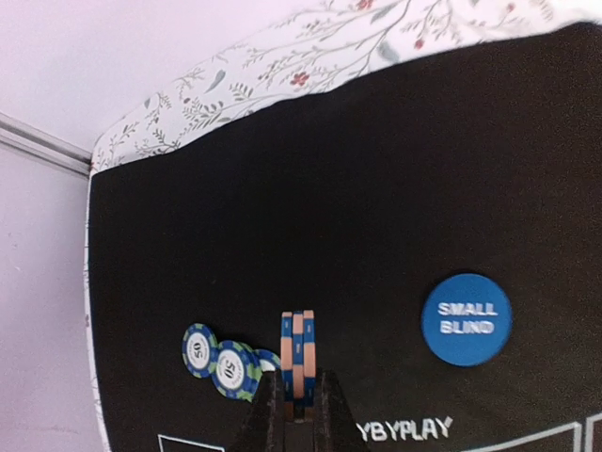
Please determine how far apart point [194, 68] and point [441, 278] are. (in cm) 30.1
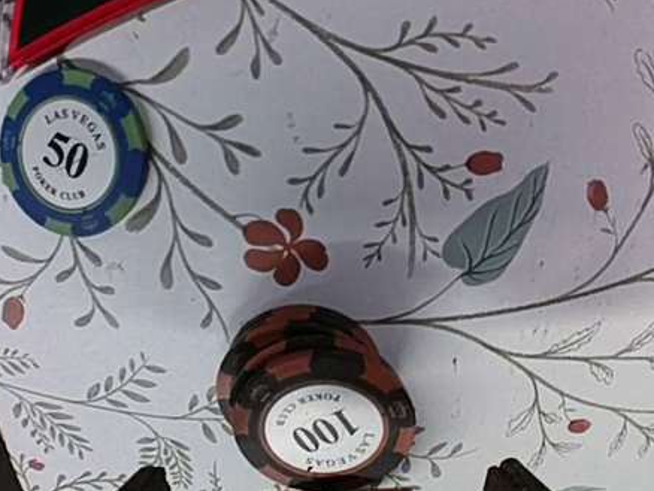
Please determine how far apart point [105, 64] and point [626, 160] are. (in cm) 12.4
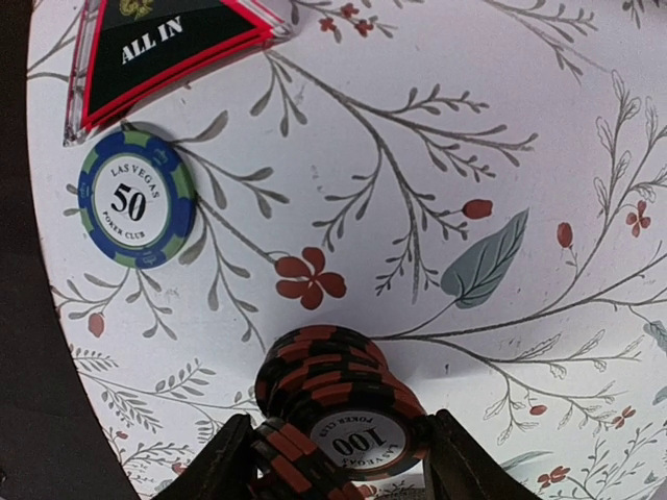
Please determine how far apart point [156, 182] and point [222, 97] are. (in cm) 2.8
